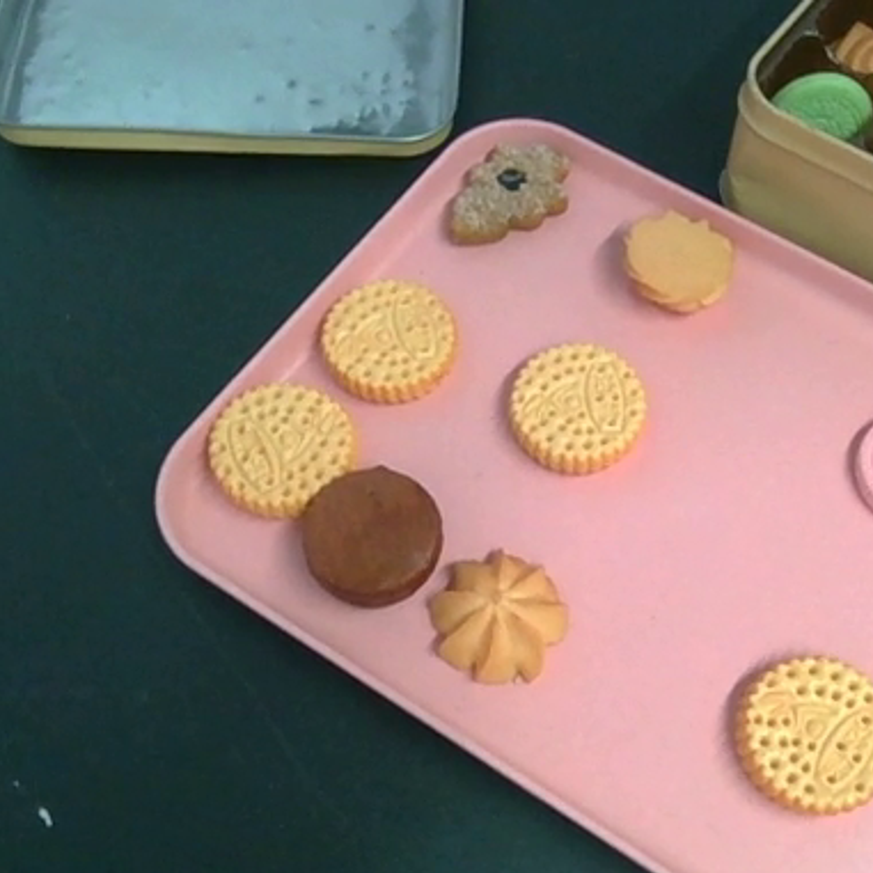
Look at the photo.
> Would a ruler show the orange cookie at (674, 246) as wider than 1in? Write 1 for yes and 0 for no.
1
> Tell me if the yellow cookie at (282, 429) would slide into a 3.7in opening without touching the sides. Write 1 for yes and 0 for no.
1
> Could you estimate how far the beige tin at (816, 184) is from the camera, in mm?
352mm.
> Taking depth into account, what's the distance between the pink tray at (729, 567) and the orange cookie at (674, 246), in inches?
4.8in.
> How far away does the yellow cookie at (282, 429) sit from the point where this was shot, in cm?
33.2cm.
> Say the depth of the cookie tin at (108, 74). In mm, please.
399mm.
